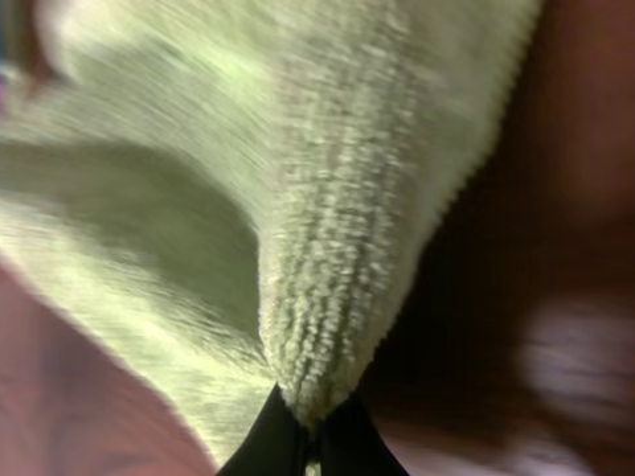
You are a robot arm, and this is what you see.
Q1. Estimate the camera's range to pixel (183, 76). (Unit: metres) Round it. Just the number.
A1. 0.17

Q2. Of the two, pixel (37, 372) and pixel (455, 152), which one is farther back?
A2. pixel (37, 372)

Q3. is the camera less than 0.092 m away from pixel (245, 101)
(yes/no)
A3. no

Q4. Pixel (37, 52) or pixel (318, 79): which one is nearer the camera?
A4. pixel (318, 79)

